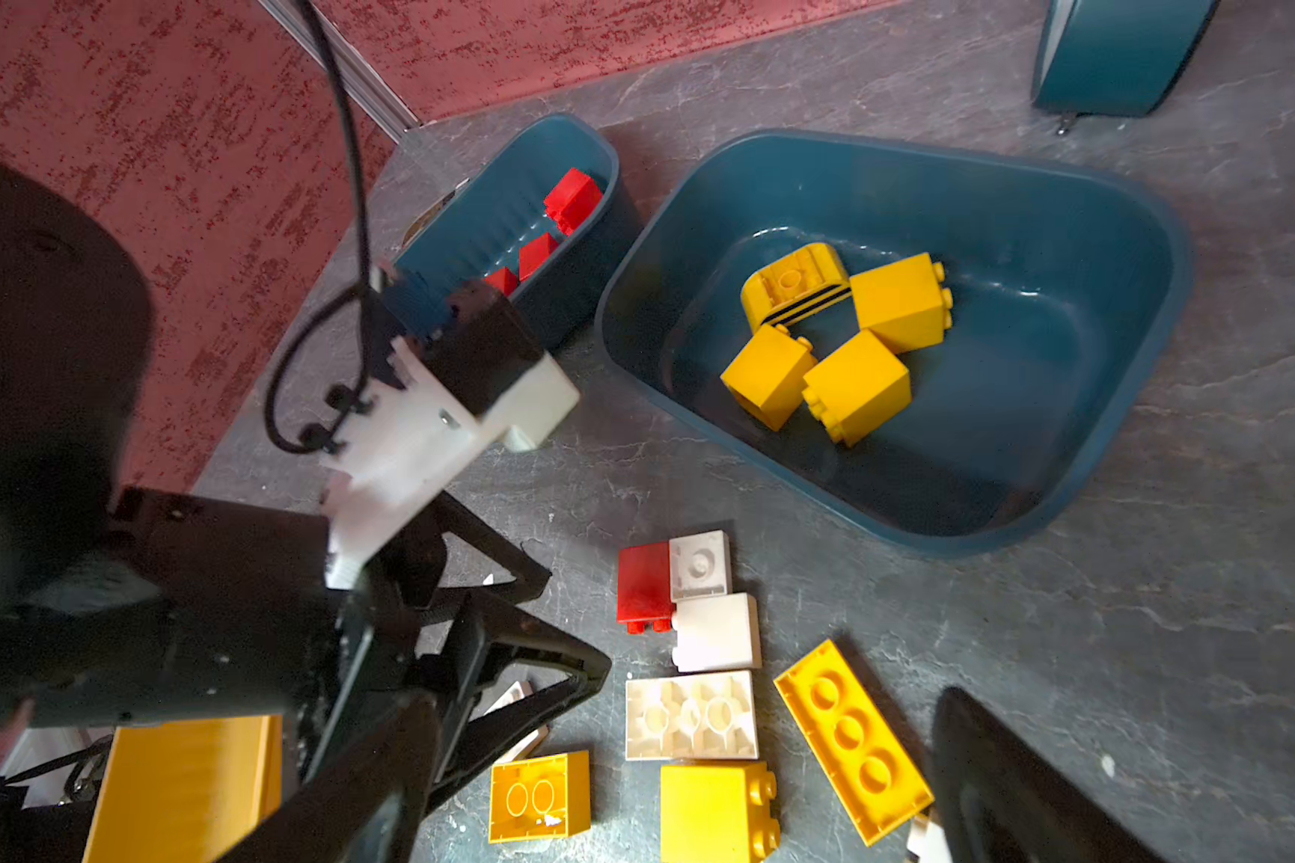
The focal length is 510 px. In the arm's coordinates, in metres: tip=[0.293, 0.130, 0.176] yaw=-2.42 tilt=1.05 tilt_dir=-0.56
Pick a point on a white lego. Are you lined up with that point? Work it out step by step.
White lego: at (686, 715)
Spot straight below the gripper: (827, 729)
Gap right in the picture ≈ -0.061 m
Gap up in the picture ≈ 0.006 m
Picture right, in the arm's axes = (cos(yaw), sin(yaw)) = (cos(-2.42), sin(-2.42)) = (-0.751, -0.661)
Picture up, in the arm's axes = (-sin(yaw), cos(yaw)) = (0.661, -0.751)
Move = gap right · picture right + gap up · picture up = -0.061 · (-0.751, -0.661) + 0.006 · (0.661, -0.751) = (0.050, 0.036) m
Target = tip + move = (0.293, 0.130) + (0.050, 0.036) = (0.343, 0.166) m
Length of the move = √(0.050² + 0.036²) = 0.062 m
Lined up (within 0.02 m)? 0.062 ≥ 0.02, so no
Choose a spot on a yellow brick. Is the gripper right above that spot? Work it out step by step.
Yellow brick: at (856, 384)
Spot straight below the gripper: (827, 729)
Gap right in the picture ≈ 0.039 m
Gap up in the picture ≈ 0.136 m
Picture right, in the arm's axes = (cos(yaw), sin(yaw)) = (cos(-2.42), sin(-2.42)) = (-0.751, -0.661)
Picture up, in the arm's axes = (-sin(yaw), cos(yaw)) = (0.661, -0.751)
Move = gap right · picture right + gap up · picture up = 0.039 · (-0.751, -0.661) + 0.136 · (0.661, -0.751) = (0.061, -0.128) m
Target = tip + move = (0.293, 0.130) + (0.061, -0.128) = (0.354, 0.002) m
Length of the move = √(0.061² + (-0.128)²) = 0.142 m
Lined up (within 0.02 m)? 0.142 ≥ 0.02, so no
